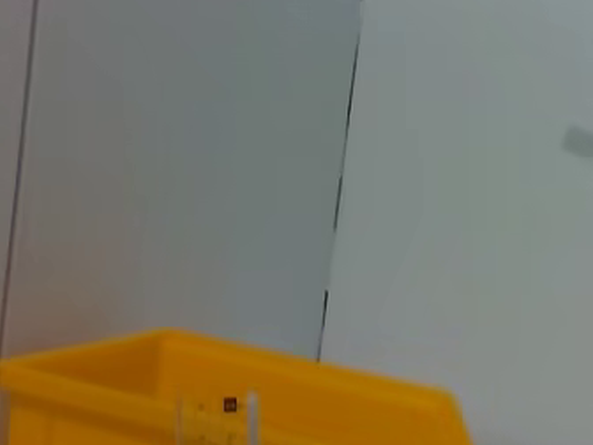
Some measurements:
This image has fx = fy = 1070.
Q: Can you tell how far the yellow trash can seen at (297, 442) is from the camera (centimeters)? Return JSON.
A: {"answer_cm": 44.6}
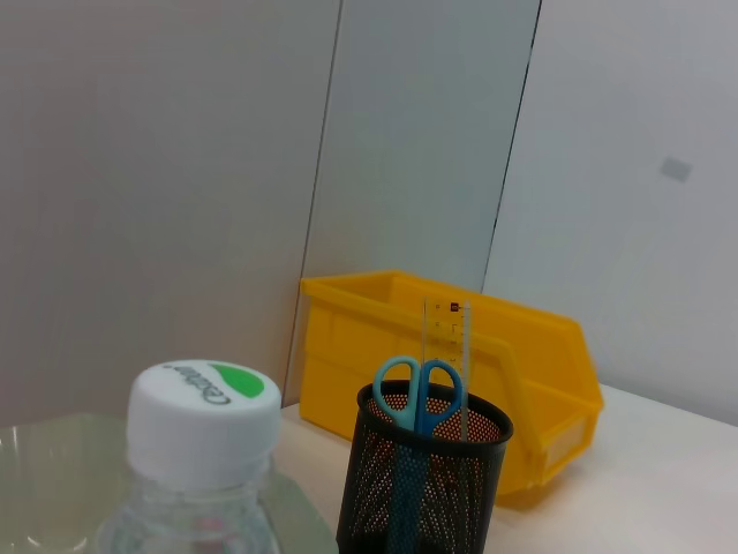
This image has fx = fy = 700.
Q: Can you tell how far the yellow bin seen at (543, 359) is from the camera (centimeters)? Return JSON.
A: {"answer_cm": 58.7}
